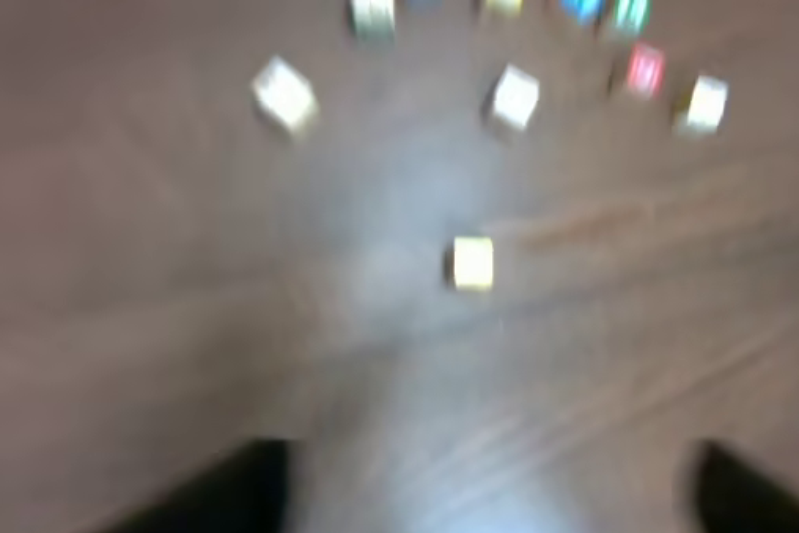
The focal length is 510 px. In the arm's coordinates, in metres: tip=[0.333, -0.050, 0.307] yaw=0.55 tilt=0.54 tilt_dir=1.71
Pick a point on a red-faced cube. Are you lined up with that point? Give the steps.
Red-faced cube: at (647, 63)
Going straight down, the gripper lands at: (376, 340)
Gap right in the picture ≈ 0.218 m
Gap up in the picture ≈ 0.233 m
Picture right, in the arm's axes = (cos(yaw), sin(yaw)) = (cos(0.55), sin(0.55)) = (0.853, 0.523)
Picture up, in the arm's axes = (-sin(yaw), cos(yaw)) = (-0.523, 0.853)
Move = gap right × picture right + gap up × picture up = 0.218 × (0.853, 0.523) + 0.233 × (-0.523, 0.853) = (0.064, 0.313) m
New position = tip + move = (0.333, -0.050) + (0.064, 0.313) = (0.397, 0.263) m
Length of the move = √(0.064² + 0.313²) = 0.319 m
Lined up (within 0.02 m)? 0.319 ≥ 0.02, so no
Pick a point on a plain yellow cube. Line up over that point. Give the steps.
Plain yellow cube: at (472, 249)
Going straight down, the gripper lands at: (376, 340)
Gap right in the picture ≈ 0.069 m
Gap up in the picture ≈ 0.071 m
Picture right, in the arm's axes = (cos(yaw), sin(yaw)) = (cos(0.55), sin(0.55)) = (0.853, 0.523)
Picture up, in the arm's axes = (-sin(yaw), cos(yaw)) = (-0.523, 0.853)
Move = gap right × picture right + gap up × picture up = 0.069 × (0.853, 0.523) + 0.071 × (-0.523, 0.853) = (0.022, 0.097) m
New position = tip + move = (0.333, -0.050) + (0.022, 0.097) = (0.355, 0.047) m
Length of the move = √(0.022² + 0.097²) = 0.099 m
Lined up already (within 0.02 m)? 0.099 ≥ 0.02, so no
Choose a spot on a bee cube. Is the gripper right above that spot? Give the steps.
Bee cube: at (283, 91)
Going straight down, the gripper lands at: (376, 340)
Gap right in the picture ≈ -0.070 m
Gap up in the picture ≈ 0.178 m
Picture right, in the arm's axes = (cos(yaw), sin(yaw)) = (cos(0.55), sin(0.55)) = (0.853, 0.523)
Picture up, in the arm's axes = (-sin(yaw), cos(yaw)) = (-0.523, 0.853)
Move = gap right × picture right + gap up × picture up = -0.070 × (0.853, 0.523) + 0.178 × (-0.523, 0.853) = (-0.153, 0.115) m
New position = tip + move = (0.333, -0.050) + (-0.153, 0.115) = (0.180, 0.065) m
Length of the move = √((-0.153)² + 0.115²) = 0.191 m
Lined up (within 0.02 m)? 0.191 ≥ 0.02, so no
